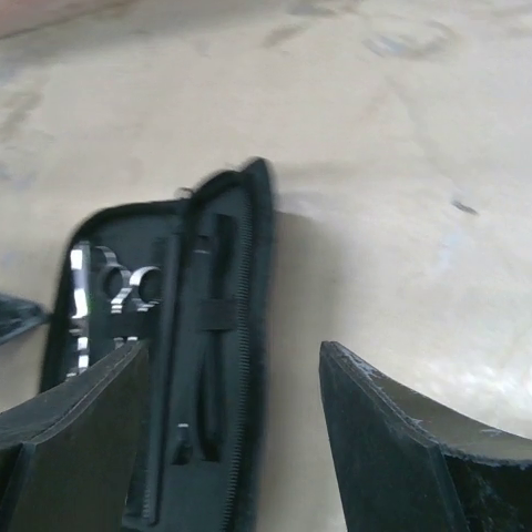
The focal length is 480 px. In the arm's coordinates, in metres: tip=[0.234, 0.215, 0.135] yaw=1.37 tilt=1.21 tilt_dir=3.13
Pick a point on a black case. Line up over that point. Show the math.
Black case: pixel (200, 235)
Going straight down, the gripper lands at: (341, 394)
Offset right in the picture: about -0.072 m
Offset up in the picture: about 0.095 m
Picture right, in the arm's axes = (cos(yaw), sin(yaw)) = (cos(1.37), sin(1.37)) = (0.199, 0.980)
Picture up, in the arm's axes = (-sin(yaw), cos(yaw)) = (-0.980, 0.199)
Move = offset right * picture right + offset up * picture up = -0.072 * (0.199, 0.980) + 0.095 * (-0.980, 0.199) = (-0.107, -0.052) m
Target = tip + move = (0.234, 0.215) + (-0.107, -0.052) = (0.127, 0.163) m
Length of the move = sqrt((-0.107)^2 + (-0.052)^2) = 0.119 m
Lined up before moving (within 0.02 m)? 0.119 >= 0.02, so no
